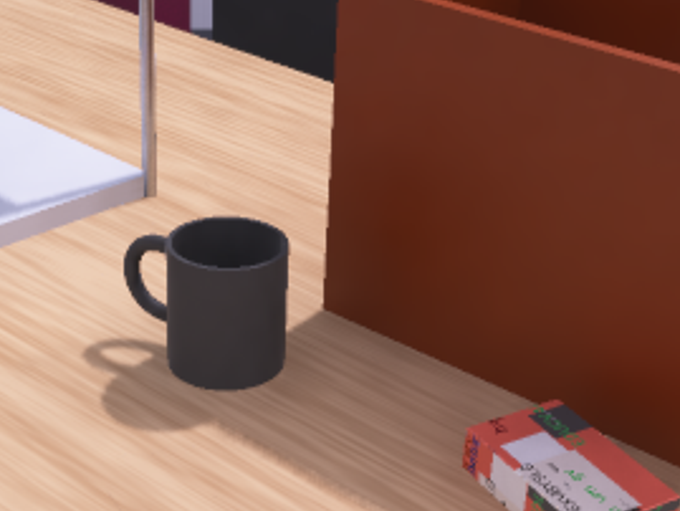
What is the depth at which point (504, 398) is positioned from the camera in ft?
2.49

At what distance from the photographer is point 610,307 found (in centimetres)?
69.8

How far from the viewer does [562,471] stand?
651 millimetres

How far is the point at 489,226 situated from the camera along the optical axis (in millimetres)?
734

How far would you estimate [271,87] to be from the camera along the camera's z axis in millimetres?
1220

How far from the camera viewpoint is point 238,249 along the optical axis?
786mm

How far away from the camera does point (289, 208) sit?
98.1 centimetres

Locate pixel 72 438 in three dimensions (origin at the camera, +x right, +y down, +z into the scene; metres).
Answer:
(-0.144, 0.099, 0.705)

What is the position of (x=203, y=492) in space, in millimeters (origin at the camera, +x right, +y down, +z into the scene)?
(-70, 122, 668)

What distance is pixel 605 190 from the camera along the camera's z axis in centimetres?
67.6

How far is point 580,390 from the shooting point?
28.76 inches

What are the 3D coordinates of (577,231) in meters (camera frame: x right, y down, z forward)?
(0.130, -0.013, 0.696)
